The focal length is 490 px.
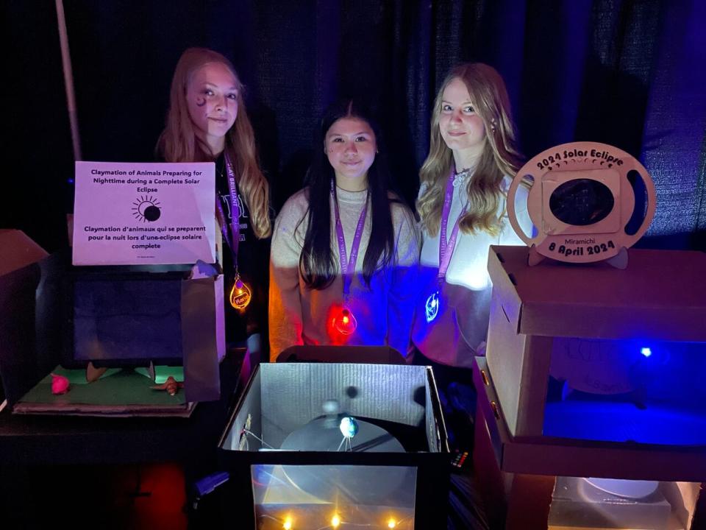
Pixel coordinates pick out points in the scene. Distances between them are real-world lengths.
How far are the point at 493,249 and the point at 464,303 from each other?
0.48m

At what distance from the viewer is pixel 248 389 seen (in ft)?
3.42

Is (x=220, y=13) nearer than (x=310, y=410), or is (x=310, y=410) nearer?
(x=310, y=410)

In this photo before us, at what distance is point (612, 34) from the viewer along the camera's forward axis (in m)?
1.46

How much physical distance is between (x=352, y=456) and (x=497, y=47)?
1237mm

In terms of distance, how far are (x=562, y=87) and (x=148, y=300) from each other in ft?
4.30

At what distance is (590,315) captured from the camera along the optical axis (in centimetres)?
81

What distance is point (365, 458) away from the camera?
2.69ft

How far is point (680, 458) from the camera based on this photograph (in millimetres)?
854

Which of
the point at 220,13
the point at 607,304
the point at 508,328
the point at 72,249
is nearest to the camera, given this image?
the point at 607,304

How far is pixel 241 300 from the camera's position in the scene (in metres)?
1.60

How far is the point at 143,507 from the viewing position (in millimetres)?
1186

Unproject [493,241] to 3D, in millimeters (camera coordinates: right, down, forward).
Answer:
(432, -74, 1511)

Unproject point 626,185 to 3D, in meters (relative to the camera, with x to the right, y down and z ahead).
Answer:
(0.55, -0.16, 0.98)

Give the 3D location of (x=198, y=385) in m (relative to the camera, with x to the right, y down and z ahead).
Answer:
(-0.31, 0.24, 0.99)

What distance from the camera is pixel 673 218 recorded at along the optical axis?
1.56m

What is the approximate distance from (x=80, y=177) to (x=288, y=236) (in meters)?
0.64

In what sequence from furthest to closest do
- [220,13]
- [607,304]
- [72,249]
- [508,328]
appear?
[220,13] → [72,249] → [508,328] → [607,304]

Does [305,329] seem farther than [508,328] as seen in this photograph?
Yes

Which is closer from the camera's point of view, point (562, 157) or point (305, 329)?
point (562, 157)

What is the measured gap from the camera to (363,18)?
1486mm

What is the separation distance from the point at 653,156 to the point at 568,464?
1.05 m

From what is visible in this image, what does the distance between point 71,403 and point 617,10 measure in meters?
1.75
